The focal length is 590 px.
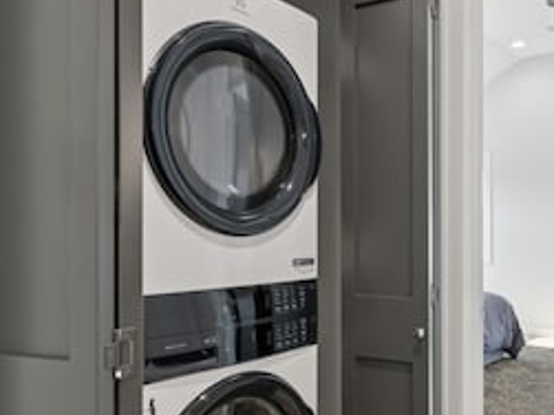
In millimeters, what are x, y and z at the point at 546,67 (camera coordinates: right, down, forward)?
(3102, -1606, 6384)

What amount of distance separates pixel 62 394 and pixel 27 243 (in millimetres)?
235

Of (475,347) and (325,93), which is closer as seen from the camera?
(475,347)

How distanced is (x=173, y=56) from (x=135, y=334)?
0.81 m

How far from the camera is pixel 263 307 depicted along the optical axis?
1705 millimetres

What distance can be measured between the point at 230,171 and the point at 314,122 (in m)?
0.35

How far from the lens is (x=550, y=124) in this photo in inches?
250

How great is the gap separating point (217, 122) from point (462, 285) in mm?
984

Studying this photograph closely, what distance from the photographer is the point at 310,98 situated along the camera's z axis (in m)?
1.87

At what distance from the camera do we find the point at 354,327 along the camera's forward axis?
190cm

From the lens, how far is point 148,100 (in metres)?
1.44

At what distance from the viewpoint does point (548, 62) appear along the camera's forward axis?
20.9 ft

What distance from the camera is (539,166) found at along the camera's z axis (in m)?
6.45

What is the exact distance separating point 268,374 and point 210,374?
204 mm

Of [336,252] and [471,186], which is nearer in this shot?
[471,186]

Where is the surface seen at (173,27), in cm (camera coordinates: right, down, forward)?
(-23, -43, 152)

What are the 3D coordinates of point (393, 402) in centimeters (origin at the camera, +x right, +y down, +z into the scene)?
(38, 62, 179)

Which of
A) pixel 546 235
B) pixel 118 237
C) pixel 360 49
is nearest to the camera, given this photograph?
pixel 118 237

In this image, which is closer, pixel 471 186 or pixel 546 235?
pixel 471 186

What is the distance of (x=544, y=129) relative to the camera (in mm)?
6395

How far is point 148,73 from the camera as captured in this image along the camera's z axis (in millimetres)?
1447

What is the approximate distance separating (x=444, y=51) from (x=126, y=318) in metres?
1.50

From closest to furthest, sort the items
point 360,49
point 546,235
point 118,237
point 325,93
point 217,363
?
point 118,237 < point 217,363 < point 360,49 < point 325,93 < point 546,235
